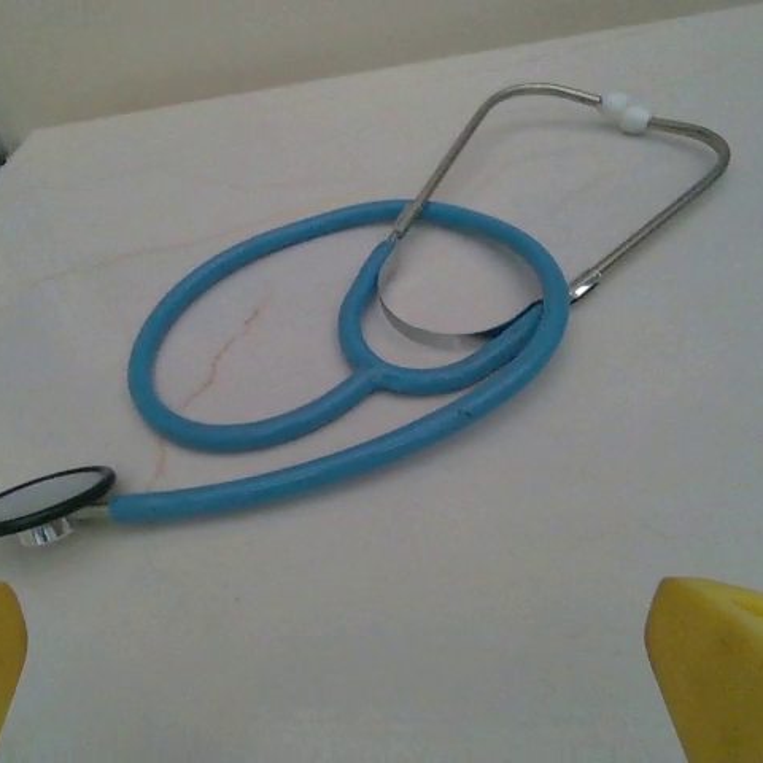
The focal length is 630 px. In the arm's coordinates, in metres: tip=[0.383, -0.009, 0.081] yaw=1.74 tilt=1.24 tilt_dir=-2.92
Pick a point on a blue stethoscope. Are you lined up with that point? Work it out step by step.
Blue stethoscope: at (353, 358)
Spot straight below the gripper: (383, 741)
Error right in the picture ≈ -0.001 m
Error up in the picture ≈ 0.118 m
Picture right, in the arm's axes = (cos(yaw), sin(yaw)) = (cos(1.74), sin(1.74)) = (-0.168, 0.986)
Picture up, in the arm's axes = (-sin(yaw), cos(yaw)) = (-0.986, -0.168)
Move = error right · picture right + error up · picture up = -0.001 · (-0.168, 0.986) + 0.118 · (-0.986, -0.168) = (-0.116, -0.021) m
Target = tip + move = (0.383, -0.009) + (-0.116, -0.021) = (0.267, -0.030) m
Distance to move = √((-0.116)² + (-0.021)²) = 0.118 m
Lined up (within 0.02 m)? 0.118 ≥ 0.02, so no
